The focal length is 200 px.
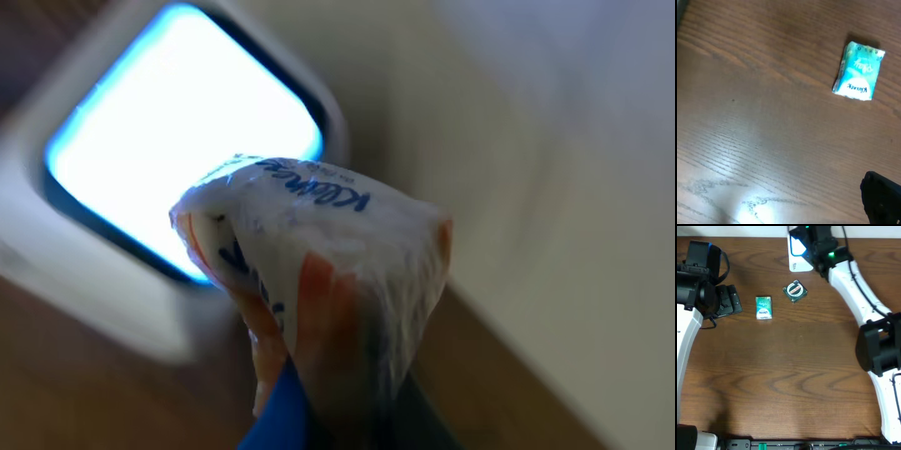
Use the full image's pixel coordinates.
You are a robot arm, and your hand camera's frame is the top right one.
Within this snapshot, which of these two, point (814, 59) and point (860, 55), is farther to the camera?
point (814, 59)

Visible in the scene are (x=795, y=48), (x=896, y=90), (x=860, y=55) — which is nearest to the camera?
(x=860, y=55)

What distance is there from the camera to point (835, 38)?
32.5 cm

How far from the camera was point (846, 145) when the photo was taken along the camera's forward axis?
1.118 feet

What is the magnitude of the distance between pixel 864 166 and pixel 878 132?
60mm

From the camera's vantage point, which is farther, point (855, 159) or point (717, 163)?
point (855, 159)

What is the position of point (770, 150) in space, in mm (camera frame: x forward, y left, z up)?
(329, 31, -62)

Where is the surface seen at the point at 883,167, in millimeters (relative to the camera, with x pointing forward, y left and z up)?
(350, -152, -90)

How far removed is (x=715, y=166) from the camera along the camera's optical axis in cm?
32.3

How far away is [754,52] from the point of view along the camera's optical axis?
31.4 centimetres

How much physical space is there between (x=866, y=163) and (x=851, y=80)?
0.466ft

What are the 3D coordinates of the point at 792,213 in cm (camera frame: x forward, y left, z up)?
(34.2, -0.5, -17.1)

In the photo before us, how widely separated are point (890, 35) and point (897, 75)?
63 mm

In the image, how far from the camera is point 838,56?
328 millimetres

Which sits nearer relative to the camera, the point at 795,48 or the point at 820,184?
the point at 795,48

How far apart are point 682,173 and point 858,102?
31.0 centimetres

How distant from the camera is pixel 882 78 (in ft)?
1.107

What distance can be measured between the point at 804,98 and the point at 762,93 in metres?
0.068

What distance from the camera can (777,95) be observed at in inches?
12.72

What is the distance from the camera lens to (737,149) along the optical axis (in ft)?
1.063

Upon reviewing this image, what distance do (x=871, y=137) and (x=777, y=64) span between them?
7.50 inches

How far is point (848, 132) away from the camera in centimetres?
33.9

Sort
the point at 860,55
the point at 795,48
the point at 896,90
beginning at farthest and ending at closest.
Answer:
the point at 896,90 > the point at 795,48 > the point at 860,55
